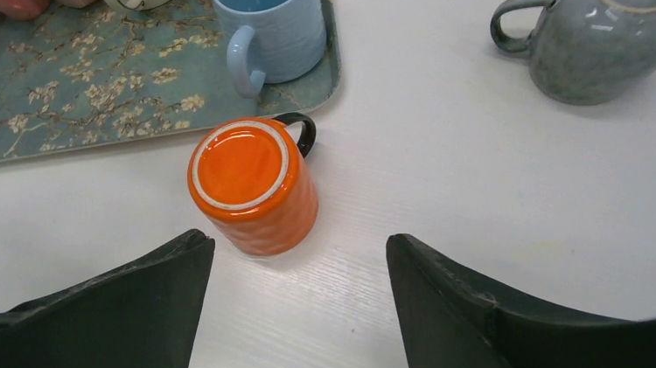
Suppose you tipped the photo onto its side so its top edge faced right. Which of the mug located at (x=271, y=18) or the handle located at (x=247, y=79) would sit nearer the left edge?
the handle
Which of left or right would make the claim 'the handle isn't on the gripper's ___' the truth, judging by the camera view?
right
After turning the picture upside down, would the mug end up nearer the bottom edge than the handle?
yes
